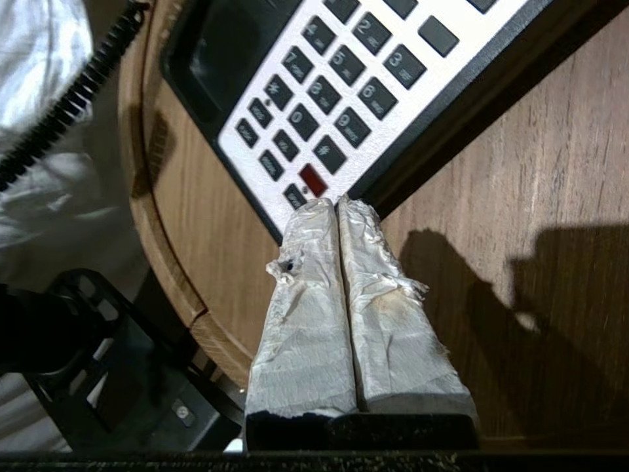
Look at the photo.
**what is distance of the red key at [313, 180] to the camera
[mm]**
about 189 mm

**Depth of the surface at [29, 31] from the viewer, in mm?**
about 390 mm

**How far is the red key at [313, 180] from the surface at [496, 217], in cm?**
about 8.1 cm

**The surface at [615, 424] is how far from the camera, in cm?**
about 16.8 cm

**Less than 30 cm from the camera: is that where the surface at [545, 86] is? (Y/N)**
Y

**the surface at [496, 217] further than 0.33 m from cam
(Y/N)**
N

